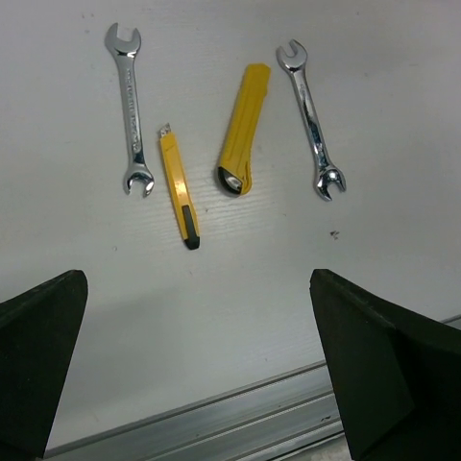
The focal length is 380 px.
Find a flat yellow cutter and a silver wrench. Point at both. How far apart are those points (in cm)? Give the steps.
Flat yellow cutter: pixel (244, 128), depth ≈ 33.1 cm
Silver wrench: pixel (130, 110), depth ≈ 31.2 cm
Offset across the image ≈ 9.7 cm
Depth offset = 33.1 − 31.2 = 1.9 cm
Straight-line distance = √(offset across the image² + depth offset²) = √(9.7² + 1.9²) = 9.9 cm
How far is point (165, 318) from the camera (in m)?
0.316
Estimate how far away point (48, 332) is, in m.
0.117
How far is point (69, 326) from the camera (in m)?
0.134
